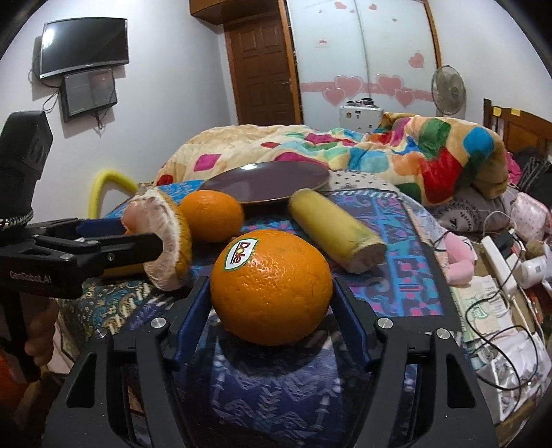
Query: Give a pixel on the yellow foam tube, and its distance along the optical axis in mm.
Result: (107, 175), 1031 mm
